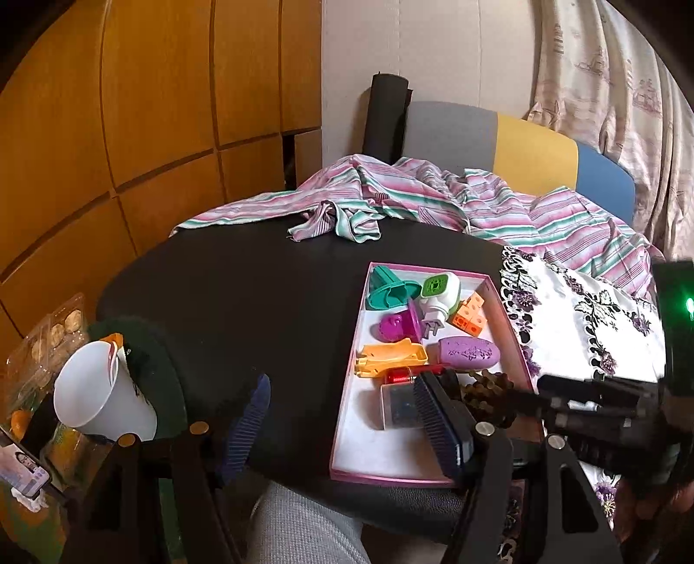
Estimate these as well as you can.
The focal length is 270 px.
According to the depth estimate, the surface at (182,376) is 0.27 metres from the camera.
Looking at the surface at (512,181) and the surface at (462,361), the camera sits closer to the surface at (462,361).
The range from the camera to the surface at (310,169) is 1.26 metres.
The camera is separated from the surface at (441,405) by 0.08 metres.
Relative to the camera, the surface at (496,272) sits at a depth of 0.42 metres.
